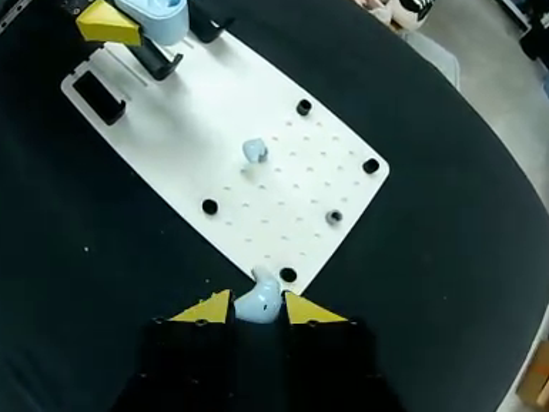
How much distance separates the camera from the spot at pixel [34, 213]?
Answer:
~8 in
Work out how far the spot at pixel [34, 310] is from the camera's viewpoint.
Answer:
~8 in
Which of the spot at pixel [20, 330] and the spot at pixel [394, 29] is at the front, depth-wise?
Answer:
the spot at pixel [20, 330]
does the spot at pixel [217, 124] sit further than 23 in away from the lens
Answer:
no
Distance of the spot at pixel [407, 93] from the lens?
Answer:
~12 in
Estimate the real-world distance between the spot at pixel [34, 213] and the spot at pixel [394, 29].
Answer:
~33 in
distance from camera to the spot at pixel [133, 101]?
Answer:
~9 in
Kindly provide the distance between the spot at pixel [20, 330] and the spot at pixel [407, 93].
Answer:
~19 in
